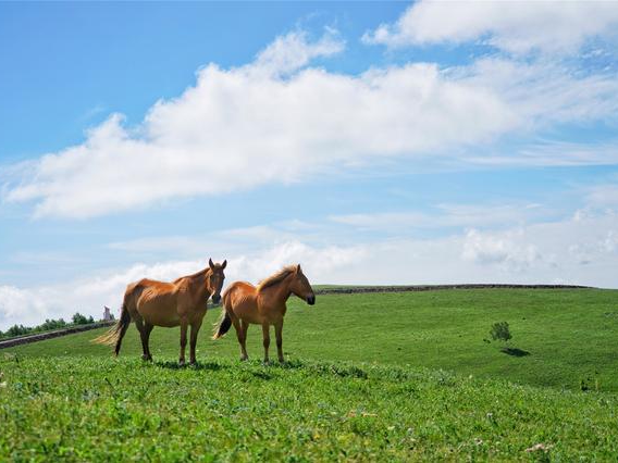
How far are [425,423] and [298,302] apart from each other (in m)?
45.6

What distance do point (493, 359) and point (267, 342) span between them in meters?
20.4

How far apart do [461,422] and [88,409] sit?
1000cm

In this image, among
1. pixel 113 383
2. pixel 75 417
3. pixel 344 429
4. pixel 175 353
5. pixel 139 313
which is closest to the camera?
pixel 75 417

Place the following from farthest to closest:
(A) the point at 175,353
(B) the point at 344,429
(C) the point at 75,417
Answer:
(A) the point at 175,353 → (B) the point at 344,429 → (C) the point at 75,417

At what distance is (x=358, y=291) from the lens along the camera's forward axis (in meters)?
69.3

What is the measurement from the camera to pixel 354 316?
55.7 m

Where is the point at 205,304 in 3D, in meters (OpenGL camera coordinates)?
(-3.76, -2.66, -24.11)

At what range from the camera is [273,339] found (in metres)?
47.2

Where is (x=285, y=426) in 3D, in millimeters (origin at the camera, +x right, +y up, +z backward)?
(-496, -4135, -14111)

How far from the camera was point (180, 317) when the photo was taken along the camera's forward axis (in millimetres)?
23972

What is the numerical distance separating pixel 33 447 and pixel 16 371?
34.4 feet

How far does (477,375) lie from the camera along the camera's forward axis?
3816 cm

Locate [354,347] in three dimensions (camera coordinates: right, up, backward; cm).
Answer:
(303, -780, -4489)

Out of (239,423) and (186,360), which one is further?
(186,360)

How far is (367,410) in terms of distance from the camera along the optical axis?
60.0 ft

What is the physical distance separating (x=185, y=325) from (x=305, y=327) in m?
28.6

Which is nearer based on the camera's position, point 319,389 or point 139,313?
point 319,389

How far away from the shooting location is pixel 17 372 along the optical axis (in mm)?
19669

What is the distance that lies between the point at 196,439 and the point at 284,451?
1608 millimetres

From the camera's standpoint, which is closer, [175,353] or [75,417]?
[75,417]

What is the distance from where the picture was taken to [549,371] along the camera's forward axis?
38715 mm

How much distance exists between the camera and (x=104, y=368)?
2169cm
